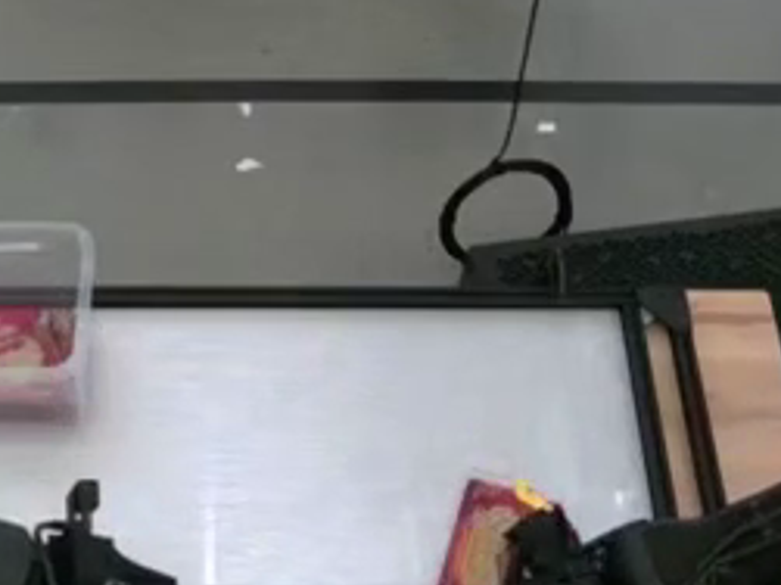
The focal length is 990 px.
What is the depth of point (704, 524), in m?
0.740
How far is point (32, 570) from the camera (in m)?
0.850
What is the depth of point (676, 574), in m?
0.739
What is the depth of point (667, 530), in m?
0.749
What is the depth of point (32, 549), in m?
0.856
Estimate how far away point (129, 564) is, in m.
0.898
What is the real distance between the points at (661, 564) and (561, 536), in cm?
15.9
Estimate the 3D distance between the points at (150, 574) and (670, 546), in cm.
44.0
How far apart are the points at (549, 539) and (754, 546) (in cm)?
20.7
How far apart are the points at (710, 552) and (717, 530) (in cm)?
1.7
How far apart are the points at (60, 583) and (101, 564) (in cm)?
3.7
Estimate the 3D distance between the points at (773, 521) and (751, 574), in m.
0.188
